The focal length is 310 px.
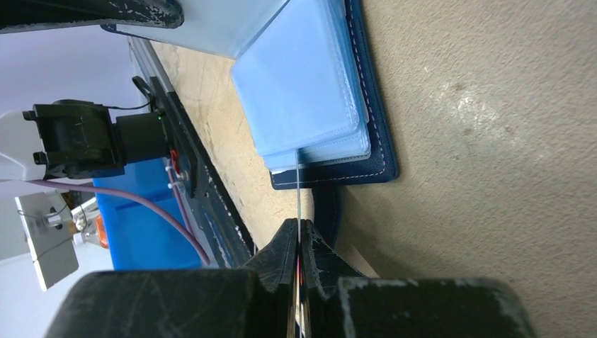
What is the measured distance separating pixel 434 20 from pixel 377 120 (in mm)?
34

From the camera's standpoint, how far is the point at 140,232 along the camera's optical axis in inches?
18.83

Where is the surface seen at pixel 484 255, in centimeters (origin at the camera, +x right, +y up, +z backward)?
(5.6, -2.6, -9.0)

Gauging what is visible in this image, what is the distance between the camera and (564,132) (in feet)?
0.221

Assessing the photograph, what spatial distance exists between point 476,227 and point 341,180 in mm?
54

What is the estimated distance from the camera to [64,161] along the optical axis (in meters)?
0.327

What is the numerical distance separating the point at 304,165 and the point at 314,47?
55 mm

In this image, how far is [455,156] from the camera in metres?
0.091

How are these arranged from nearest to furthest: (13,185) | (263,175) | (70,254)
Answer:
1. (263,175)
2. (13,185)
3. (70,254)

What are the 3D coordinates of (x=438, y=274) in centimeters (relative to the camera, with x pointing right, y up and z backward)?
(4.9, -3.7, -10.6)

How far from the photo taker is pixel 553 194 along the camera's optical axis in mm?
72

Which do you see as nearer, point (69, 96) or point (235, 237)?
point (235, 237)

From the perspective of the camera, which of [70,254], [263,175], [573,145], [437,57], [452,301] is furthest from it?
[70,254]

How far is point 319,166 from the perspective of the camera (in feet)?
0.457

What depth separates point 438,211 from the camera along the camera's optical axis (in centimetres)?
10.1

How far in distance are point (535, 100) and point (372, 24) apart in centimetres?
5.8

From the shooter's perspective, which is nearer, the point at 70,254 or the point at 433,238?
the point at 433,238

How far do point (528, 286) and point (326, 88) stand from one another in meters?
0.089

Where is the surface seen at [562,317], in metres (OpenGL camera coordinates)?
(0.067, -0.038, -0.076)

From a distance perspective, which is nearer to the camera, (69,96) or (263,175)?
(263,175)

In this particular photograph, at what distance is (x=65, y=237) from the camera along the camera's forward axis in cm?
116.8

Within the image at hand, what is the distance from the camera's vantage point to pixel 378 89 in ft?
0.361
